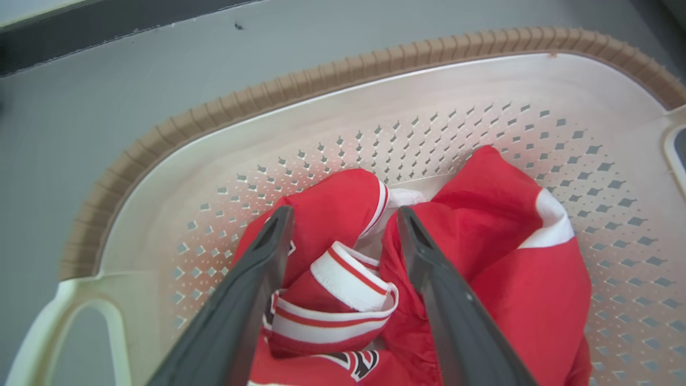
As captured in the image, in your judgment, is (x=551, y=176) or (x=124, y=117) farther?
(x=124, y=117)

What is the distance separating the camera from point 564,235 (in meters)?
0.155

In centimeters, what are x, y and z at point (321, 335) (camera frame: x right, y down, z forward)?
(-1.3, 7.2, 14.1)

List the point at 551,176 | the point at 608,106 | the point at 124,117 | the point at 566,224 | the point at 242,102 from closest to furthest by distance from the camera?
the point at 242,102 → the point at 608,106 → the point at 566,224 → the point at 551,176 → the point at 124,117

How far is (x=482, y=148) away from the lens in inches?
7.59

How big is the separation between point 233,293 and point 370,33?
319mm

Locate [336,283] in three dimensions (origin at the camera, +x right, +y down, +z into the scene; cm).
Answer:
(-0.5, 4.7, 15.4)

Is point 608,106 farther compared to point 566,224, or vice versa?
point 566,224

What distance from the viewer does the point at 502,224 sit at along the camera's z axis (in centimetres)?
18.0

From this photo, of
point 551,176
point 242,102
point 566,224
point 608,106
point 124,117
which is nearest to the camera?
point 242,102

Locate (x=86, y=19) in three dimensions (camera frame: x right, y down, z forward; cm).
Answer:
(-28.4, -20.5, 26.1)

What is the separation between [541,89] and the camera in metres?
0.136

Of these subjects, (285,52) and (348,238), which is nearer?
(348,238)

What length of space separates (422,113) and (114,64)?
35.2cm

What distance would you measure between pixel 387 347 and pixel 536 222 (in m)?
0.132

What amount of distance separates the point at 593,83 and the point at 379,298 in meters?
0.170

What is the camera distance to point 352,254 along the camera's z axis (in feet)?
0.546

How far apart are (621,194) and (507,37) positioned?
12.3 centimetres

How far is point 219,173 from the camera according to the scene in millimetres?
134

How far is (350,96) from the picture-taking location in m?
0.119

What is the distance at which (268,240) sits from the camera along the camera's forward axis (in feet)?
0.291

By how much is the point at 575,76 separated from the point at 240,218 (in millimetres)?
211

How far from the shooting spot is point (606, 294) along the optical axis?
0.166 metres
